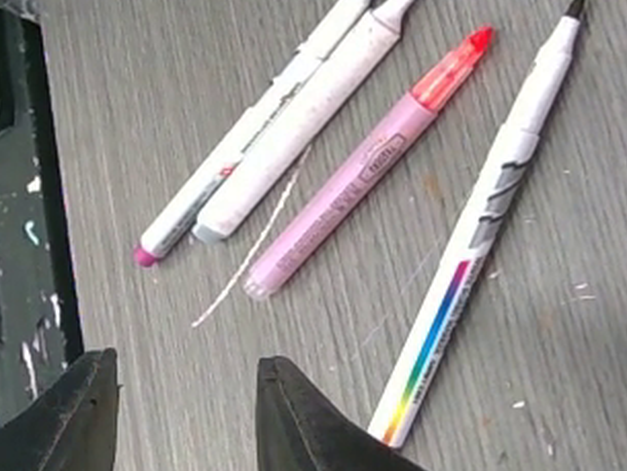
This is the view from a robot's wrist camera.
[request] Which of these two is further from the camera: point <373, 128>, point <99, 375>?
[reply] Depth comparison of point <373, 128> and point <99, 375>: the farther is point <373, 128>.
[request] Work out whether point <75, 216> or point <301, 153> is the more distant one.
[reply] When point <75, 216> and point <301, 153> are compared by camera distance, the farther is point <75, 216>.
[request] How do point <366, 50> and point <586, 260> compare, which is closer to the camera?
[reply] Comparing point <366, 50> with point <586, 260>, the nearer to the camera is point <586, 260>.
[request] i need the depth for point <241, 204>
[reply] Point <241, 204> sits 267 mm from the camera.
